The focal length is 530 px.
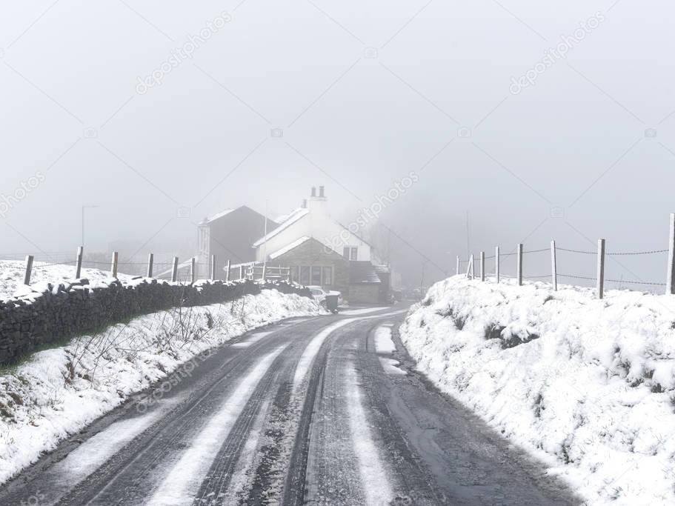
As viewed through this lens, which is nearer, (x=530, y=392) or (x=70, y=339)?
(x=530, y=392)

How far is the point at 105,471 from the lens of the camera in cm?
596

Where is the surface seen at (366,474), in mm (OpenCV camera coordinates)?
(331, 2541, 6024)

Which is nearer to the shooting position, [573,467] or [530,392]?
[573,467]

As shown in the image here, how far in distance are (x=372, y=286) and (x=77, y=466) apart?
54627mm

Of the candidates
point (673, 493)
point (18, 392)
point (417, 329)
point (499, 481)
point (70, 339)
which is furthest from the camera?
point (417, 329)

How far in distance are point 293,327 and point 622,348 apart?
16753 mm

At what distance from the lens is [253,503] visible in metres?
5.13

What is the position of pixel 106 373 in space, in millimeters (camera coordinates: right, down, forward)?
(-4433, 2305, 10014)

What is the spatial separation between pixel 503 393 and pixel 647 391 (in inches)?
110

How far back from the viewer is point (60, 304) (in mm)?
10275

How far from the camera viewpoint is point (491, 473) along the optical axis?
6.35 meters

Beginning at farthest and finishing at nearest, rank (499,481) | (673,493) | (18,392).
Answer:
(18,392)
(499,481)
(673,493)

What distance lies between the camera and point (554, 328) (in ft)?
31.1

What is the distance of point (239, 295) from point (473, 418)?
67.3ft

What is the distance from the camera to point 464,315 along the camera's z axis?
14.6 metres

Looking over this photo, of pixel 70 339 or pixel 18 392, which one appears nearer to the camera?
pixel 18 392

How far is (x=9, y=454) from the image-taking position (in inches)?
241

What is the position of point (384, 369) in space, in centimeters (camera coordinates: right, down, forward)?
(115, 286, 1291)

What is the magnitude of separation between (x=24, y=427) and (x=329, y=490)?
14.1 ft

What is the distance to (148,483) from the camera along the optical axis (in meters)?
5.59

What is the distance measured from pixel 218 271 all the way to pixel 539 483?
56789mm

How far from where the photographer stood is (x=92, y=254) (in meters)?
61.7
